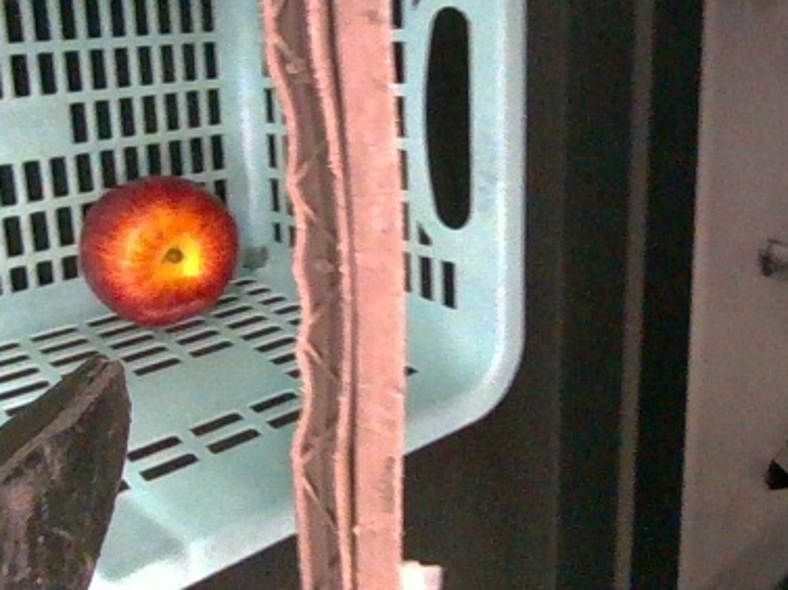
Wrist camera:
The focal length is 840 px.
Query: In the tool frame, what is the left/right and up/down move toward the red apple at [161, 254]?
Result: 0.122 m to the left, then 0.163 m down
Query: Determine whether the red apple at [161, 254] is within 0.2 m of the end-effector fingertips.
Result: no
